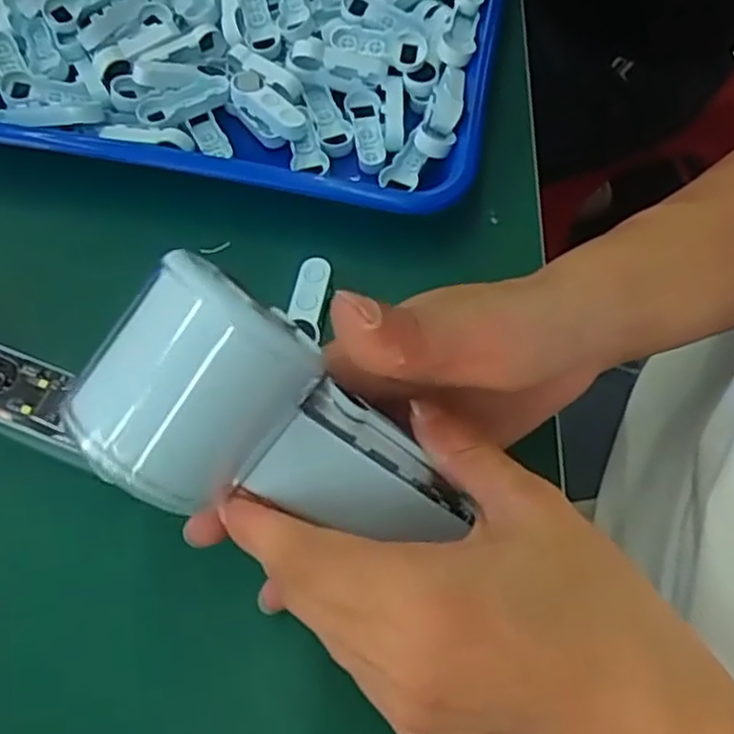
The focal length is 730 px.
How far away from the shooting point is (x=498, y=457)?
231mm

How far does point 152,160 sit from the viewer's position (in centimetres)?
34.0

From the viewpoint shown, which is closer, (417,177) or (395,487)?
(395,487)

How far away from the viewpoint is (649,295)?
0.262 meters

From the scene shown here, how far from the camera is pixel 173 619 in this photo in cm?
29.5

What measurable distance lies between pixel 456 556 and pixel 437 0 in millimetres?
322

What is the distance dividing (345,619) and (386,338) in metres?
0.077

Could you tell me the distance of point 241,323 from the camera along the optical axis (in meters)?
0.194

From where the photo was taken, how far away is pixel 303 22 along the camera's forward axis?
15.05 inches

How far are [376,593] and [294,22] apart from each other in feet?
1.014

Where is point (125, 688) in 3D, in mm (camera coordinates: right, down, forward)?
(-88, 116, 280)

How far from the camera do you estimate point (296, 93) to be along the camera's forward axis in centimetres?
37.6

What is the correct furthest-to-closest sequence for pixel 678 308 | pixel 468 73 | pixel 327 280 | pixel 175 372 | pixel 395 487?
pixel 468 73 → pixel 327 280 → pixel 678 308 → pixel 395 487 → pixel 175 372

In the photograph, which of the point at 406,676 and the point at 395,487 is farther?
the point at 395,487

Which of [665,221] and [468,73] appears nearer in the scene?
[665,221]

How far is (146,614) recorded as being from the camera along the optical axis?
0.299 meters

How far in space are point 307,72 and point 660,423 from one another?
0.249m

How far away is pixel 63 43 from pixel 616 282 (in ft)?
1.027

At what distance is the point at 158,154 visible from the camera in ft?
1.118

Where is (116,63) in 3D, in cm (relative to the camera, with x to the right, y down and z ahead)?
(-13.0, -15.8, 36.7)

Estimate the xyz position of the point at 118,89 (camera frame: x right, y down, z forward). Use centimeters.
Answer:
(-12.9, -14.4, 36.7)

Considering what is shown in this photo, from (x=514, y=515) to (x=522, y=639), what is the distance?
33mm

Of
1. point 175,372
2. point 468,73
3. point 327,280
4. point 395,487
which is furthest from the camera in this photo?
point 468,73
